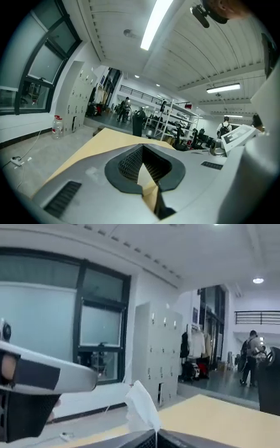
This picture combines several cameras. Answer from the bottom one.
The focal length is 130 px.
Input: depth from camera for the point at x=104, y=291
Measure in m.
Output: about 2.461 m
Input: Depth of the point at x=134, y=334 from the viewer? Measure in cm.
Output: about 229.4 cm
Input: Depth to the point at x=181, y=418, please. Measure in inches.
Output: about 19.0 in
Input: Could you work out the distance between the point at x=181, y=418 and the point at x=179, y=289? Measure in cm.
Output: about 314.8 cm
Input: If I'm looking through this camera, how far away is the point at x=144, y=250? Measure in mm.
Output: about 2221 mm
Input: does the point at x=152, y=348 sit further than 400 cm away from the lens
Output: no
